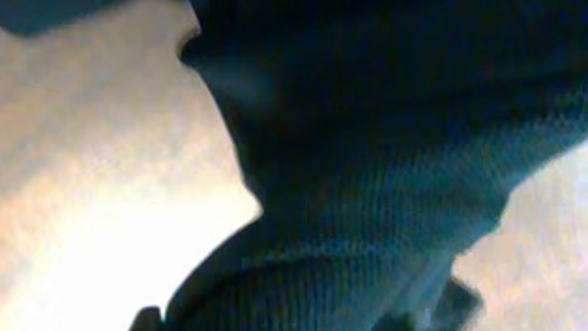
### Answer this for the image: point [58, 236] closer to the camera than point [133, 36]?
no

### Determine whether point [191, 17] is positioned farther from the camera than point [83, 283].
no

### How far is point [201, 230] from me, looking through this camera (millimeters)? Digits only.
281

### I'd like to know the distance between point [19, 270] and point [133, 36]. Give it in millimeters. Digits only.
137

### What depth does the camera see point [182, 167] at (millimeters)? Digits only.
269

